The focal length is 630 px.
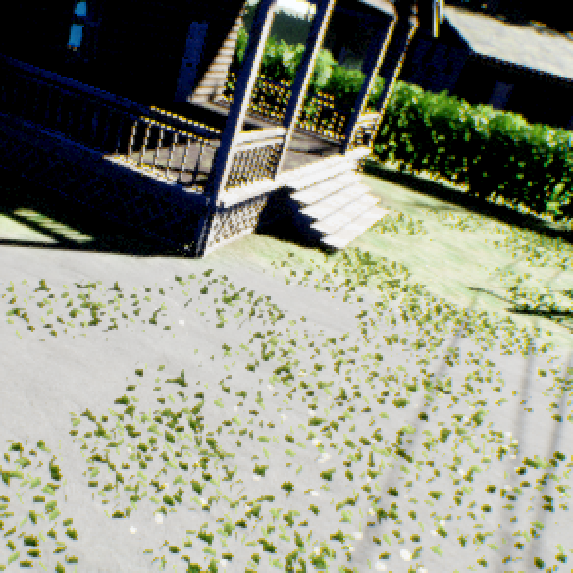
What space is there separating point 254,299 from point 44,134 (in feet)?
15.9

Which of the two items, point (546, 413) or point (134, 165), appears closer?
point (546, 413)

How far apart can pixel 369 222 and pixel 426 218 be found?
3.39m

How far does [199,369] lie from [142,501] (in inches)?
91.6

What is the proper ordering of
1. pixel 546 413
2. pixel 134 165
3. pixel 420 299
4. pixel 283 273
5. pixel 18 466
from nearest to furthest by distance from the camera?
1. pixel 18 466
2. pixel 546 413
3. pixel 134 165
4. pixel 283 273
5. pixel 420 299

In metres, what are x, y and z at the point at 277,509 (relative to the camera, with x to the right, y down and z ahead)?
(-0.12, 1.99, 5.63)

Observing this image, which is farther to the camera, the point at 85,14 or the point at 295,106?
the point at 85,14

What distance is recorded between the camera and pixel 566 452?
333 inches

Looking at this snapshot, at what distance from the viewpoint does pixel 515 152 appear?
70.5ft

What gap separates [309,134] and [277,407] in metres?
13.3

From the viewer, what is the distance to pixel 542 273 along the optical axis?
53.0ft

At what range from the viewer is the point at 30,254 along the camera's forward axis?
28.3 ft

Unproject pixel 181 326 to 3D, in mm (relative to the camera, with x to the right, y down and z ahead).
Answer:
(-1430, 532, 8148)

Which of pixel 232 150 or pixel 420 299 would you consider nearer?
pixel 232 150

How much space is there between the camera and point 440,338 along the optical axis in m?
10.4

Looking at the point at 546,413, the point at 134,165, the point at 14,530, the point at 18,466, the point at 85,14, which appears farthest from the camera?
the point at 85,14

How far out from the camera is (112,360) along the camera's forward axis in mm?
6926

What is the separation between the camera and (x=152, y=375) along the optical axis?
6.91 metres

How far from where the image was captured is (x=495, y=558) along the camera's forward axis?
20.2 ft

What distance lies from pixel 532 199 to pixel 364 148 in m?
6.24

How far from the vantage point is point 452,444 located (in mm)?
7721

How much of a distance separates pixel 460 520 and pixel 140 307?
453 cm

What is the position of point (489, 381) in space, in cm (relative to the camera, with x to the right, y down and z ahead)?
(279, 137, 956)
